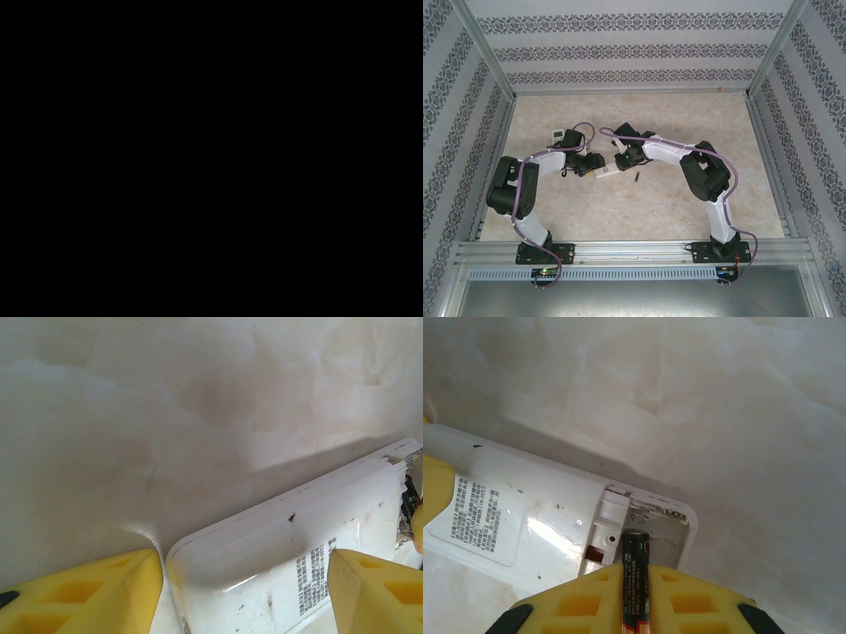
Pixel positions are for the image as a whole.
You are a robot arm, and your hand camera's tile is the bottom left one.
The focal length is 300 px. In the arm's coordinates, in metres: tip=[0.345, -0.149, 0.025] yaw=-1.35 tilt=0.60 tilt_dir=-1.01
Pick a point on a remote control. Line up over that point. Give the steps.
Remote control: pixel (307, 534)
Going straight down, the gripper lands at: (243, 562)
Error right in the picture ≈ 0.022 m
Error up in the picture ≈ 0.005 m
Picture right, in the arm's axes = (cos(yaw), sin(yaw)) = (cos(-1.35), sin(-1.35)) = (0.219, -0.976)
Picture up, in the arm's axes = (-sin(yaw), cos(yaw)) = (0.976, 0.219)
Move = error right × picture right + error up × picture up = 0.022 × (0.219, -0.976) + 0.005 × (0.976, 0.219) = (0.010, -0.020) m
New position = tip + move = (0.345, -0.149) + (0.010, -0.020) = (0.355, -0.169) m
Length of the move = √(0.010² + (-0.020)²) = 0.022 m
Lined up to begin with (within 0.02 m)? 0.022 ≥ 0.02, so no
